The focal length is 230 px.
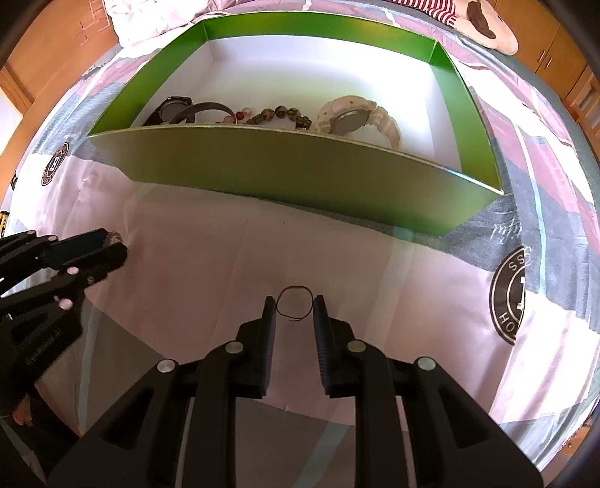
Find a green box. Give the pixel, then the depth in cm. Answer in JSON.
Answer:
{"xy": [262, 165], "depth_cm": 11.9}

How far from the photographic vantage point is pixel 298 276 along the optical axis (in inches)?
5.68

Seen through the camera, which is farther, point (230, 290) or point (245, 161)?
point (230, 290)

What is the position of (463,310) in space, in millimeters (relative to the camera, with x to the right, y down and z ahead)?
(124, 48, 133)

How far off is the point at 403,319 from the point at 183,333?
14.7cm

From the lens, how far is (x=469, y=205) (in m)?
0.101

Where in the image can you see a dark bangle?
(204, 108)

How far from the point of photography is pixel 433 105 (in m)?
0.169

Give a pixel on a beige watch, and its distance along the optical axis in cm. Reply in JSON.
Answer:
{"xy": [352, 118], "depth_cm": 14.9}

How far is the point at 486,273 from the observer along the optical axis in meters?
0.138

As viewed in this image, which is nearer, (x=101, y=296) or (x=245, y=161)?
(x=245, y=161)

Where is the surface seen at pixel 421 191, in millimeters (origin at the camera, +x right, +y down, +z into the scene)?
(66, -28, 106)

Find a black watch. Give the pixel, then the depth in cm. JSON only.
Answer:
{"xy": [171, 109], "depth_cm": 17.1}

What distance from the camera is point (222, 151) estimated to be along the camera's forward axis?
0.369 ft

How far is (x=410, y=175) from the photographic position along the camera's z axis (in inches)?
3.80

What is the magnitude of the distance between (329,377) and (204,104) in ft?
0.679

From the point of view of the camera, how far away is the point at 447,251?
0.474 ft

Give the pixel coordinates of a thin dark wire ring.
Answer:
(294, 288)

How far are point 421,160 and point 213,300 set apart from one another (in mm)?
143

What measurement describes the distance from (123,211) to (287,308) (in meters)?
0.166

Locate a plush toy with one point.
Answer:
(483, 22)

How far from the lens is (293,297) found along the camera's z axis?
0.462 ft

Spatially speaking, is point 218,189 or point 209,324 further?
point 218,189
